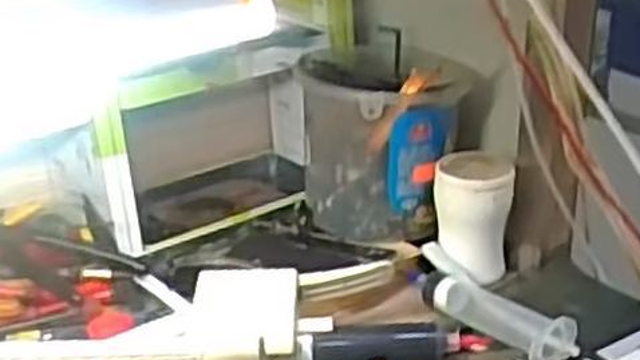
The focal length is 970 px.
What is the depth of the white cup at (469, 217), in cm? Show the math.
Endpoints: (487, 151), (475, 278)
Actual span ≈ 9.0 cm
Apparent span = √((487 - 475)² + (278 - 151)²) = 128 px
Distance = focal length · actual span / apparent span = 970 · 9.0 / 128 = 68.2 cm
